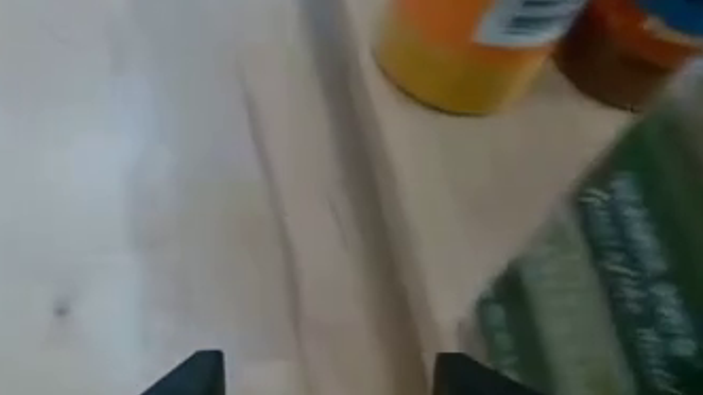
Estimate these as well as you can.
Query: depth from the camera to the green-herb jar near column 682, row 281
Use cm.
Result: 9.6
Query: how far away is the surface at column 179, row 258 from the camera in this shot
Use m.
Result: 0.198
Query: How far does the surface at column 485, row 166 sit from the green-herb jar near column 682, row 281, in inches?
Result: 3.6
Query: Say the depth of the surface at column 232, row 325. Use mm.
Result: 190
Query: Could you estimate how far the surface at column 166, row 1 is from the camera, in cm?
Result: 25.9
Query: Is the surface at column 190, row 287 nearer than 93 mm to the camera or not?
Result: nope
